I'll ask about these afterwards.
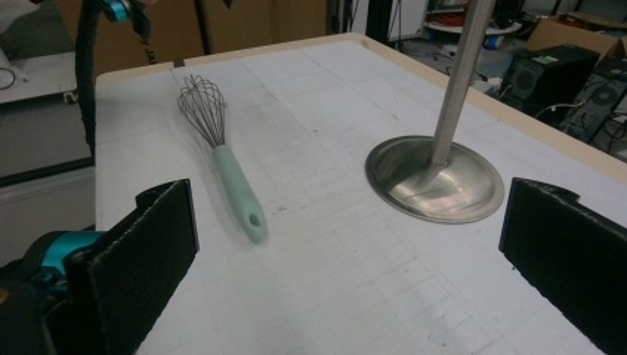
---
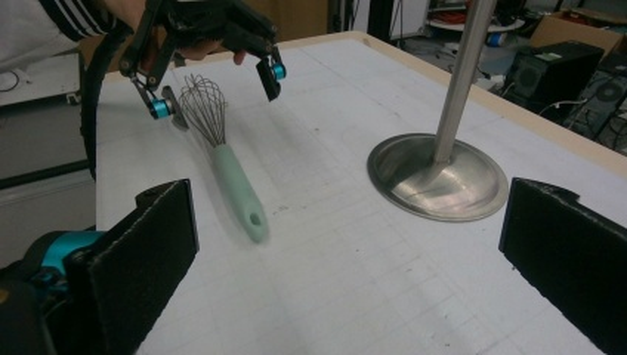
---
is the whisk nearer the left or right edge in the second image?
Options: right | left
left
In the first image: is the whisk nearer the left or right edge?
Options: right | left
left
